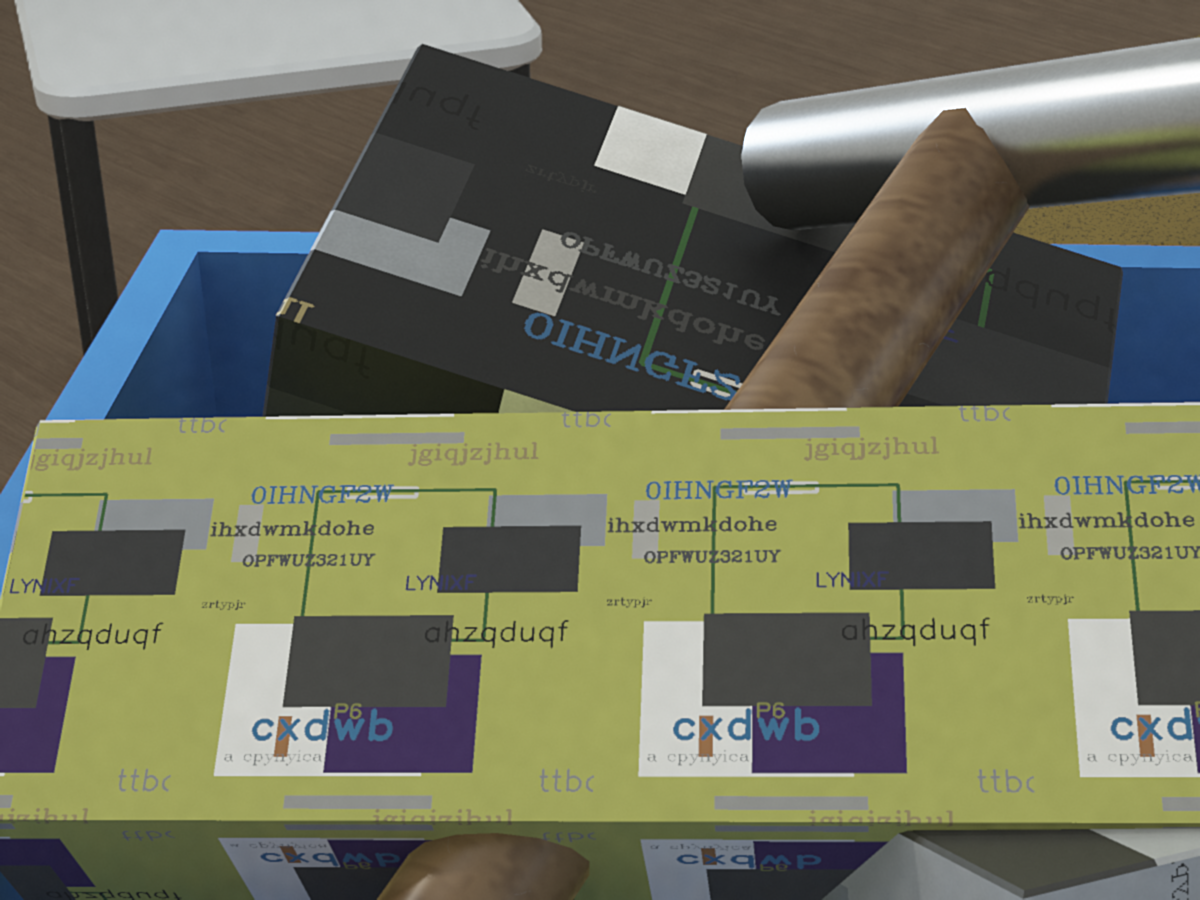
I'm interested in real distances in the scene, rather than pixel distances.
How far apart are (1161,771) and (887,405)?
3.52 inches

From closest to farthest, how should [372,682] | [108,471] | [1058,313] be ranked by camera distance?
[372,682]
[108,471]
[1058,313]

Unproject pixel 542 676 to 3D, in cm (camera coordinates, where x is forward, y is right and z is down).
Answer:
(34.9, -0.9, 3.5)

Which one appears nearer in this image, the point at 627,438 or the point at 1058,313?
the point at 627,438

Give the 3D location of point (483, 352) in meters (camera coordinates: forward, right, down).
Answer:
(0.431, -0.022, -0.019)

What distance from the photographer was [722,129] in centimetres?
299.3

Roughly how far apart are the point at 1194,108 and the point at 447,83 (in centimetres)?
16.9

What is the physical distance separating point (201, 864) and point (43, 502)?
0.07m

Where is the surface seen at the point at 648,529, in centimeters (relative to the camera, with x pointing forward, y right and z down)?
(36.2, 0.8, 1.3)

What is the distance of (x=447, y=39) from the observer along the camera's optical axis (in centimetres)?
195.4

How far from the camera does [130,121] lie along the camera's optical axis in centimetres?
305.9

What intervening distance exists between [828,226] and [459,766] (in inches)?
6.66

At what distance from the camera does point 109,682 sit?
0.36 metres

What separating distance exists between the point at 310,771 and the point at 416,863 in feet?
0.07

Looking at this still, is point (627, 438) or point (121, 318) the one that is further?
point (121, 318)

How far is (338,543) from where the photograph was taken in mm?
366

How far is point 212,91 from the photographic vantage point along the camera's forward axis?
6.221 feet

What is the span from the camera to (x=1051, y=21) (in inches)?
131.54

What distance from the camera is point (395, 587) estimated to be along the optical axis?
1.182ft

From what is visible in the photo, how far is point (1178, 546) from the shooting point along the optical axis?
0.35 metres

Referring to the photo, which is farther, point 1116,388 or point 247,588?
point 1116,388

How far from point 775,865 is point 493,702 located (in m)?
0.05

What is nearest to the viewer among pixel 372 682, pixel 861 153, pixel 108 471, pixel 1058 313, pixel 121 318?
pixel 372 682
